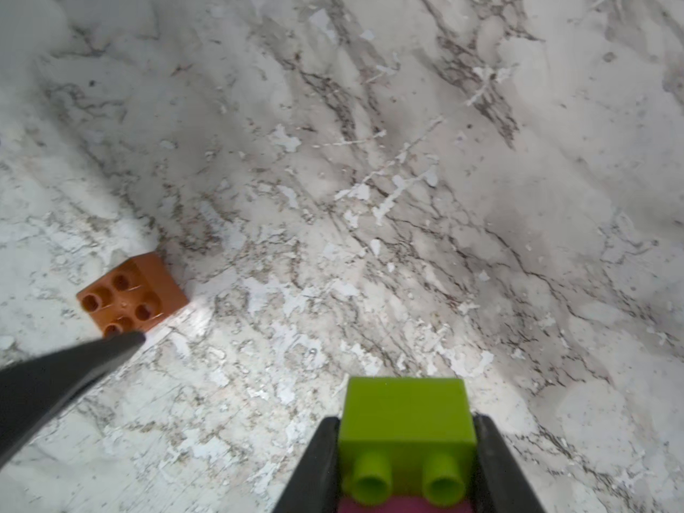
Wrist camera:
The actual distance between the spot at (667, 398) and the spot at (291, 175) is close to 27 centimeters.
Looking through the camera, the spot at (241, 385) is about 22 centimeters away.
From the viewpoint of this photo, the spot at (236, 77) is 19 centimeters away.
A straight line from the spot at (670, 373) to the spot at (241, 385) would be 26 centimeters long.
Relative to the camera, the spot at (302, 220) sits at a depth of 20 centimeters.
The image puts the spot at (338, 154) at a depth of 20 centimeters.
